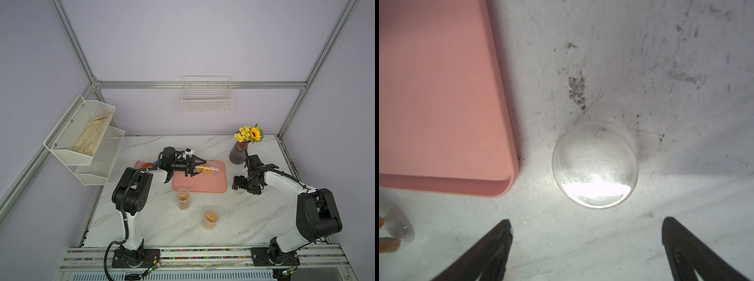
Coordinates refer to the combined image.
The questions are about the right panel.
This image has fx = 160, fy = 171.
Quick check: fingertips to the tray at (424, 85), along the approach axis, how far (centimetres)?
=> Roughly 8.5 centimetres ahead of the tips.
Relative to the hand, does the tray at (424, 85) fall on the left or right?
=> left
